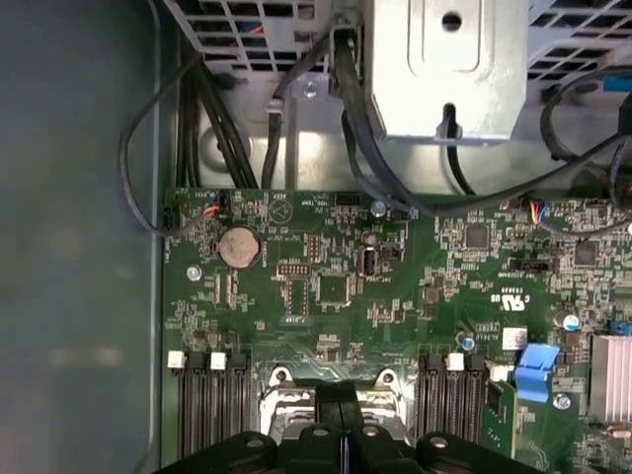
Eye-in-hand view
- Tell me the distance from the viewpoint to the spot at (33,87). Answer in cm.
- 10.9 centimetres
- Tell me the distance from the viewpoint to the spot at (123,48). Answer in cm.
- 15.9 centimetres
- Tell me the distance from the viewpoint to the spot at (318,67). Answer in cm.
- 20.0 centimetres
